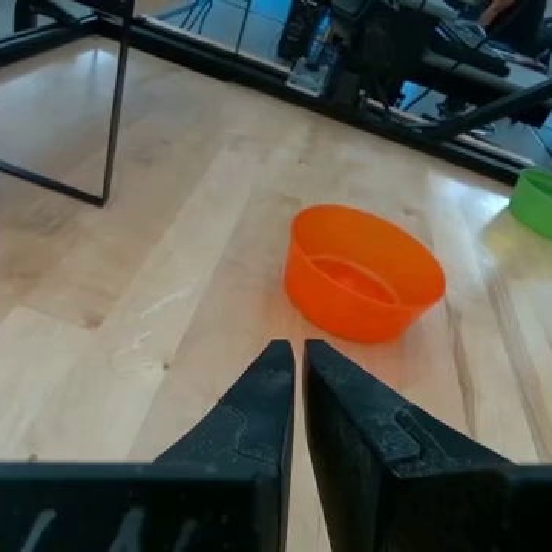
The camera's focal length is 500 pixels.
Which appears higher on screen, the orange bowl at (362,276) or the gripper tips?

the orange bowl at (362,276)

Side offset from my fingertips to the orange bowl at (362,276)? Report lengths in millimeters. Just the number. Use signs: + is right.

+76

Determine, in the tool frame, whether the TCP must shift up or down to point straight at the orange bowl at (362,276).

down

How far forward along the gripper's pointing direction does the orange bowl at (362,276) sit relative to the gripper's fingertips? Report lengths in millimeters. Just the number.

279

